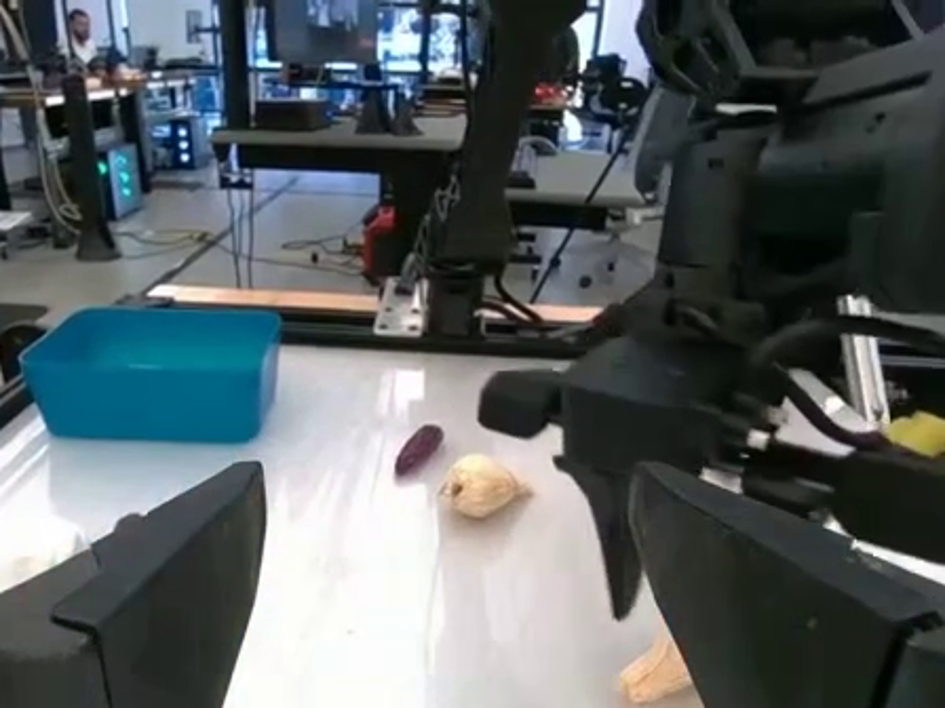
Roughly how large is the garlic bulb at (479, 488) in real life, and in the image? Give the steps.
Actual span ≈ 4.1 cm
Endpoints: (452, 466), (501, 506)
Span in the image = sqrt((501 - 452)^2 + (506 - 466)^2) = 63 px
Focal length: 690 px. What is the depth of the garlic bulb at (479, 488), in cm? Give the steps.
Depth = focal length * actual span / span in the image = 690 * 4.1 / 63 = 44.9 cm
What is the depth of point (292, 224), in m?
4.460
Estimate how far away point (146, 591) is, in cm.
6.6
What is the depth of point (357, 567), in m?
0.410
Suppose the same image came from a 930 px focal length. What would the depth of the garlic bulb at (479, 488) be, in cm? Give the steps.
Depth = focal length * actual span / span in the image = 930 * 4.1 / 63 = 60.5 cm
